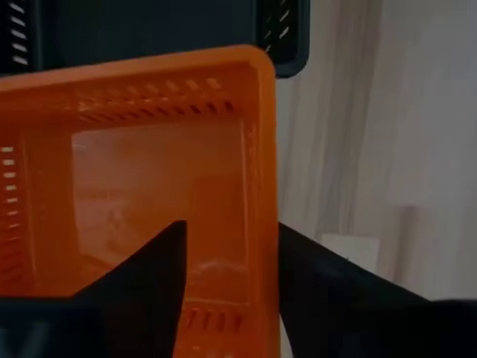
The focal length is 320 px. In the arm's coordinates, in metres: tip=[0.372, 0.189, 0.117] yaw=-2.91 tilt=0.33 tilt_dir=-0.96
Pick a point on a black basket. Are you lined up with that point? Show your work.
Black basket: at (0, 38)
Going straight down, the gripper lands at: (240, 202)
Gap right in the picture ~ -0.118 m
Gap up in the picture ~ 0.089 m
Picture right, in the arm's axes = (cos(yaw), sin(yaw)) = (cos(-2.91), sin(-2.91)) = (-0.973, -0.230)
Picture up, in the arm's axes = (-sin(yaw), cos(yaw)) = (0.230, -0.973)
Move = gap right * picture right + gap up * picture up = -0.118 * (-0.973, -0.230) + 0.089 * (0.230, -0.973) = (0.135, -0.059) m
Target = tip + move = (0.372, 0.189) + (0.135, -0.059) = (0.507, 0.130) m
Distance to move = sqrt(0.135**2 + (-0.059)**2) = 0.147 m
Lined up (within 0.02 m)? 0.147 >= 0.02, so no
